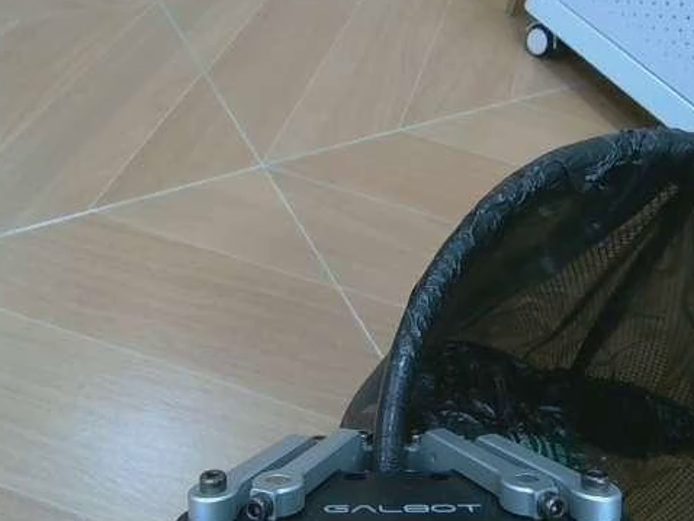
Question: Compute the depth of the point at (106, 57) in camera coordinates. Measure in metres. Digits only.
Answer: 0.812

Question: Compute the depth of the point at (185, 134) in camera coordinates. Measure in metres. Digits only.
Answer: 0.733

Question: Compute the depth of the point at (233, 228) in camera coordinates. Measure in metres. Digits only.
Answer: 0.644

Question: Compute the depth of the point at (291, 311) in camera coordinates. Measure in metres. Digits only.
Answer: 0.584

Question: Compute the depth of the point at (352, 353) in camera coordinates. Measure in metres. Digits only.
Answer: 0.560

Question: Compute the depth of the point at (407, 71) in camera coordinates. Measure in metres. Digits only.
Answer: 0.879

